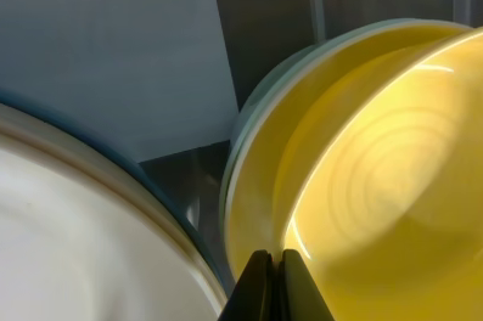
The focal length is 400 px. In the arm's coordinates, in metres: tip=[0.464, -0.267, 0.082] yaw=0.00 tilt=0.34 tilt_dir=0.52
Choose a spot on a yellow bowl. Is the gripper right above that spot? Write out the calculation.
Yellow bowl: at (455, 176)
Where the gripper would land: (223, 159)
Offset right in the image ~ 0.081 m
Offset up in the image ~ 0.001 m
Image right, in the arm's axes = (cos(yaw), sin(yaw)) = (cos(0.00), sin(0.00)) = (1.000, 0.000)
Image up, in the arm's axes = (-sin(yaw), cos(yaw)) = (0.000, 1.000)
Move = offset right * image right + offset up * image up = 0.081 * (1.000, 0.000) + 0.001 * (0.000, 1.000) = (0.081, 0.001) m
Target = tip + move = (0.464, -0.267) + (0.081, 0.001) = (0.545, -0.266) m
Distance to move = sqrt(0.081**2 + 0.001**2) = 0.081 m
Lined up (within 0.02 m)? 0.081 >= 0.02, so no
